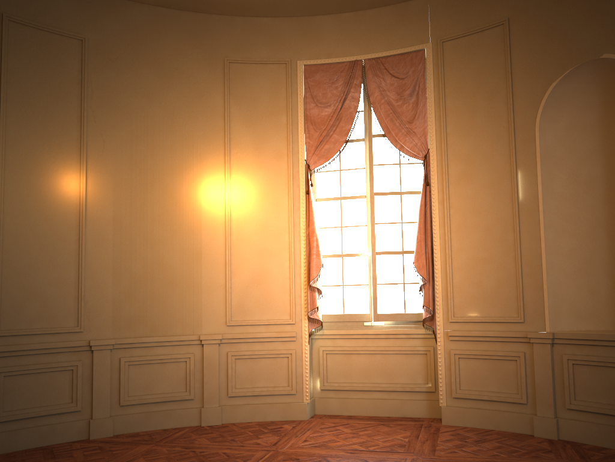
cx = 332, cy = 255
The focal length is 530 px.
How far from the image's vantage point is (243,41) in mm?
5709

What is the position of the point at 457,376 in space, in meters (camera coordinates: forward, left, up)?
(5.04, -1.19, -1.15)

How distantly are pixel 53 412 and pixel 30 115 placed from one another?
2659 millimetres

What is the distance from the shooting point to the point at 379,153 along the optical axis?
5619 mm

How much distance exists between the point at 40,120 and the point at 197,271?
1.97 meters

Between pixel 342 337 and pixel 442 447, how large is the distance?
1.70 meters

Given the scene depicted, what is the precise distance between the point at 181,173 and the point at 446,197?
2678 mm

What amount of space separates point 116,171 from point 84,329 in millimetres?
1540

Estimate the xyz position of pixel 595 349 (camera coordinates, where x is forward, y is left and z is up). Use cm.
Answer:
(431, -213, -76)

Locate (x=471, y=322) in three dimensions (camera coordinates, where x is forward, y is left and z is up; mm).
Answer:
(5019, -1316, -631)

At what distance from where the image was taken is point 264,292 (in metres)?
5.51

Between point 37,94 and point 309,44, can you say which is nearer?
point 37,94

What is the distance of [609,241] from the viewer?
468cm

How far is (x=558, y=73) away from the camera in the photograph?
15.2 feet

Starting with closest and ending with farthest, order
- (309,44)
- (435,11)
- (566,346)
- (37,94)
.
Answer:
(566,346) < (37,94) < (435,11) < (309,44)

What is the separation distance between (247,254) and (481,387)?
2.64 m

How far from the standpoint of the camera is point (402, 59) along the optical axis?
18.1 ft

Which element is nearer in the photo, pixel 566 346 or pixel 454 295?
pixel 566 346

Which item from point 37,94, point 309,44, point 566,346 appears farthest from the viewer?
point 309,44

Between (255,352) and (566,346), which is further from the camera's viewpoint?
(255,352)

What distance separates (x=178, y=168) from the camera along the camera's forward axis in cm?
543

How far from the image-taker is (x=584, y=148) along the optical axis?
4816mm

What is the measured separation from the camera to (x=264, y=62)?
570 cm
